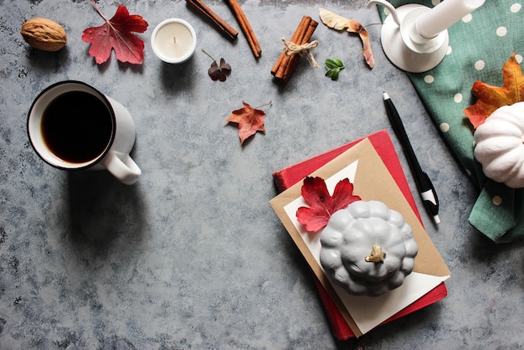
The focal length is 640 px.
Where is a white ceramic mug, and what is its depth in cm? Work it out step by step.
Pixel: (83, 131)
Edge pixels: (33, 102), (141, 171)
Size in pixels = sqrt((141 - 33)^2 + (171 - 102)^2) = 128 px
Physical size: about 11.8 cm
Distance from the camera = focal length * physical size / size in pixels = 640 * 11.8 / 128 = 59.0 cm
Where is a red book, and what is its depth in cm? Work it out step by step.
Pixel: (402, 183)
Edge pixels: (343, 146), (383, 322)
Size in pixels = sqrt((383 - 343)^2 + (322 - 146)^2) = 180 px
Physical size: about 17.7 cm
Distance from the camera = focal length * physical size / size in pixels = 640 * 17.7 / 180 = 62.9 cm
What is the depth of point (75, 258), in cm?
64.8
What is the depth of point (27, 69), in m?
0.650
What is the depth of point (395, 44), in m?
0.646
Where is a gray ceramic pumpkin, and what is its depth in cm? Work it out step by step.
Pixel: (367, 249)
Edge pixels: (321, 232), (413, 265)
Size in pixels = sqrt((413 - 321)^2 + (265 - 232)^2) = 98 px
Physical size: about 8.7 cm
Distance from the camera = focal length * physical size / size in pixels = 640 * 8.7 / 98 = 56.8 cm
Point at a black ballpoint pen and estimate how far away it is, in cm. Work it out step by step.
Pixel: (413, 162)
Edge pixels: (383, 91), (439, 222)
Size in pixels = sqrt((439 - 383)^2 + (222 - 91)^2) = 142 px
Physical size: about 14.2 cm
Distance from the camera = focal length * physical size / size in pixels = 640 * 14.2 / 142 = 64.0 cm
